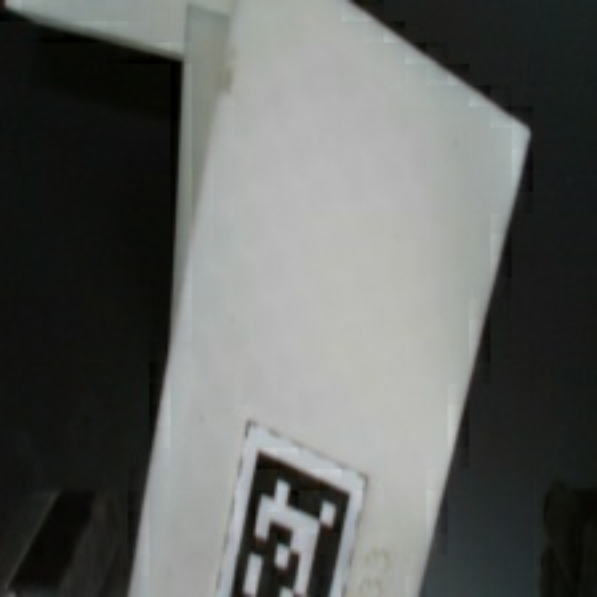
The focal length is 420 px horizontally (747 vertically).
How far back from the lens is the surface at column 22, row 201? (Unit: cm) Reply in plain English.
The surface at column 22, row 201 lies at roughly 22.3 centimeters from the camera.

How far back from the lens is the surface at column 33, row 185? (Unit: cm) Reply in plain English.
The surface at column 33, row 185 lies at roughly 22.3 centimeters from the camera.

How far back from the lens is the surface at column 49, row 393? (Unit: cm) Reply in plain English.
The surface at column 49, row 393 lies at roughly 23.6 centimeters from the camera.

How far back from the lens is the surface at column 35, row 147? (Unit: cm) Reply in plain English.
The surface at column 35, row 147 lies at roughly 22.1 centimeters from the camera.

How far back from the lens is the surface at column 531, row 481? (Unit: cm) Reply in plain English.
The surface at column 531, row 481 lies at roughly 29.1 centimeters from the camera.

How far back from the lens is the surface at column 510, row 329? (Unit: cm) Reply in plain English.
The surface at column 510, row 329 lies at roughly 27.4 centimeters from the camera.

